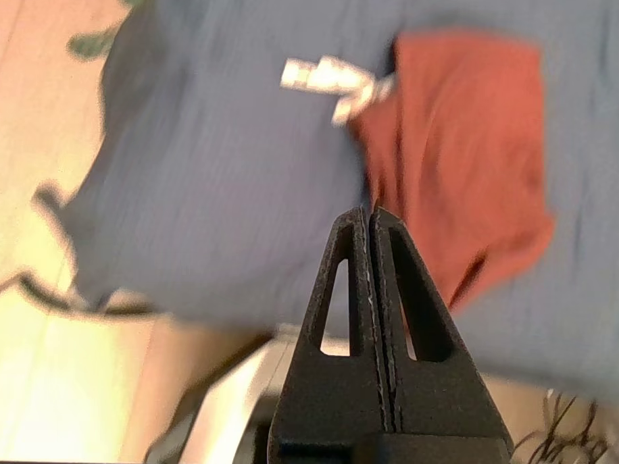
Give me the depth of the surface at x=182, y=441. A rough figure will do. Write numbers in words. seventy-three centimetres
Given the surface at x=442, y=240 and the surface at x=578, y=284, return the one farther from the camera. the surface at x=578, y=284
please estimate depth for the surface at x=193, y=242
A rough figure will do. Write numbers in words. forty-three centimetres
